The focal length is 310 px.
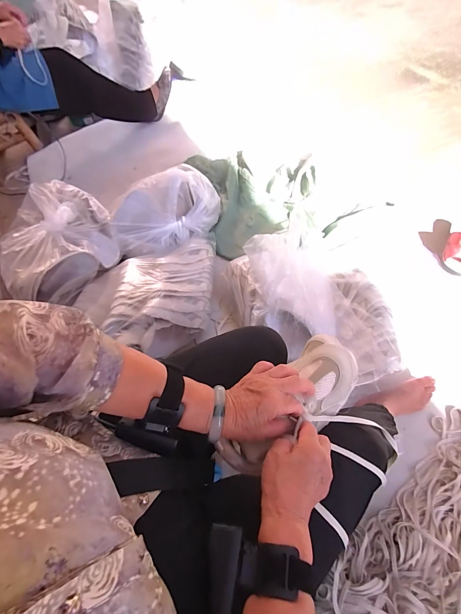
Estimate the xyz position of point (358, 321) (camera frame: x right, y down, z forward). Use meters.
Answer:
(0.317, 0.045, 0.754)

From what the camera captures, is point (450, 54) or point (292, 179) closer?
point (292, 179)

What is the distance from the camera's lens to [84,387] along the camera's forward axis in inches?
10.21

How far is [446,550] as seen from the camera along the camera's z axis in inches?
19.89

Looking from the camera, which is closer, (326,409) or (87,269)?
(326,409)

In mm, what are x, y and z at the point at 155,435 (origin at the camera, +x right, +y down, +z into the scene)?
(-83, 148, 332)

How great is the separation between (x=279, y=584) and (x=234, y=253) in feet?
3.12

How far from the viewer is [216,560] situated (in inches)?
9.64

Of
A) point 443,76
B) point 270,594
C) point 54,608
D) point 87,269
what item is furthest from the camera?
point 443,76

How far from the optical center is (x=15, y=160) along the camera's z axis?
1.60m

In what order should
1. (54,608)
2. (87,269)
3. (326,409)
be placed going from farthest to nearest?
(87,269), (326,409), (54,608)

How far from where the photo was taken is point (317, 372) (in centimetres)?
40.3

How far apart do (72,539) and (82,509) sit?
2.6 cm

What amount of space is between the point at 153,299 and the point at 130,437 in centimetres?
51.1

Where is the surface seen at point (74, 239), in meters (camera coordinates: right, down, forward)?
(-0.433, -0.174, 0.922)

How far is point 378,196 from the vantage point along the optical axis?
1147 millimetres

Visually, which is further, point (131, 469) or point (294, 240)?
point (294, 240)

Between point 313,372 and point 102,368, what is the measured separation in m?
0.27

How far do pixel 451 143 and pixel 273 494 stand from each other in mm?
1637

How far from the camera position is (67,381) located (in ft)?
0.83

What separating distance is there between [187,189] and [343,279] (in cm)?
52.1

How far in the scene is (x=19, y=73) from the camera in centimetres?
136.6

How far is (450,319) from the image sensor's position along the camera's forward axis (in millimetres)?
898
